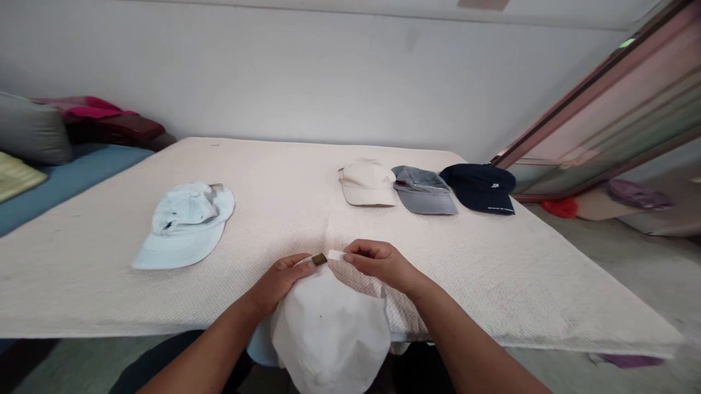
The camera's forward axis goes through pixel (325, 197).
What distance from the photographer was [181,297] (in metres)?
0.30

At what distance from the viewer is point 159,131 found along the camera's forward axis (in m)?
0.69

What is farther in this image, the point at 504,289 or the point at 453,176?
the point at 453,176

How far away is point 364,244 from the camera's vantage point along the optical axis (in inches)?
10.27

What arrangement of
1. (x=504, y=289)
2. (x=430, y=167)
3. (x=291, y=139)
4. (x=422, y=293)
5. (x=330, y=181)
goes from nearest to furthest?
(x=422, y=293) < (x=504, y=289) < (x=330, y=181) < (x=430, y=167) < (x=291, y=139)

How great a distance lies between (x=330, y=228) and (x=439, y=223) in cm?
29.3

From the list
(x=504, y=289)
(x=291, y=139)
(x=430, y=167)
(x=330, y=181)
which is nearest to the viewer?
(x=504, y=289)

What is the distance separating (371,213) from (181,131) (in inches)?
39.76

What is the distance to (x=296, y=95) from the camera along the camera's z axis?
27.61 inches

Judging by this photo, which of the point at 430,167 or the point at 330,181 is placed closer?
the point at 330,181

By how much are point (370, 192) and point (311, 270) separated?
0.32m

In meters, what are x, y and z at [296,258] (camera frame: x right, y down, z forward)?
(-0.046, 0.129, 0.274)

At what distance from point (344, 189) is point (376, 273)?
0.35 m

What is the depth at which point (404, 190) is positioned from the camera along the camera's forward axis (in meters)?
0.53

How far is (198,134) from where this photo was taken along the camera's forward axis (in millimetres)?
803

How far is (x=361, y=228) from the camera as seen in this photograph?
432 millimetres

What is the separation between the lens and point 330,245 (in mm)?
392

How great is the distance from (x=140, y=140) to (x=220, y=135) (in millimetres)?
287

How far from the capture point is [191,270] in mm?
336

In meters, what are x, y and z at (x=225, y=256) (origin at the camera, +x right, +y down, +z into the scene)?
(-0.208, 0.163, 0.360)

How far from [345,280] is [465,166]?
1.957ft

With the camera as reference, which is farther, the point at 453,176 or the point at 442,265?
the point at 453,176

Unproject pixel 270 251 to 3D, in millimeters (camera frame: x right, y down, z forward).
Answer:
(-117, 154, 373)
